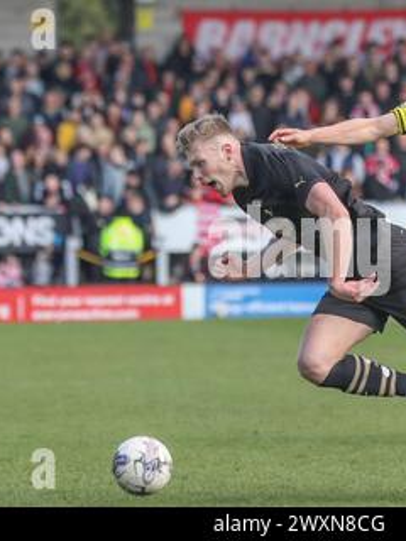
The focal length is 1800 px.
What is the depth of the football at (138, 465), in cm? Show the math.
Edges: (111, 465), (173, 465)
True size ≈ 30.8 cm
Size in pixels = 173 − 111 = 62 px
Depth = focal length × true size ÷ size in pixels = 1800 × 30.8 ÷ 62 = 894.2 cm
